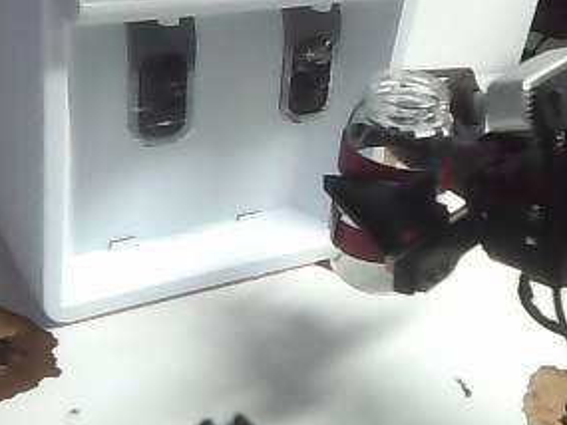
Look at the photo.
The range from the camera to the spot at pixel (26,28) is 50.5 cm.
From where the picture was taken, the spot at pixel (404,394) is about 58.5 cm away.
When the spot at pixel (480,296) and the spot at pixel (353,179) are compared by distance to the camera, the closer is the spot at pixel (353,179).
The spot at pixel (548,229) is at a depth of 42.8 cm.
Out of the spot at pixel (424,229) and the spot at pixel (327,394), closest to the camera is the spot at pixel (424,229).
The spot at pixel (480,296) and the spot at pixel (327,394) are 17.0 cm apart.
